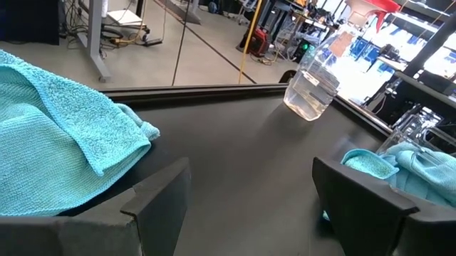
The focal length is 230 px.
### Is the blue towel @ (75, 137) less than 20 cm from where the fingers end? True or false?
True.

